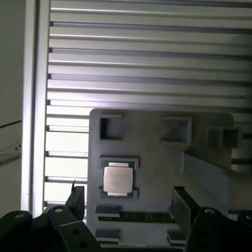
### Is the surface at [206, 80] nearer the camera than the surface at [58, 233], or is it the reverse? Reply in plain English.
I'd say the surface at [58, 233].

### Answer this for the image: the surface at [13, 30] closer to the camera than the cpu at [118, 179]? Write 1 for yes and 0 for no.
0

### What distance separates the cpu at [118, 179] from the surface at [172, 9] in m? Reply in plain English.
Somewhere around 0.267 m.

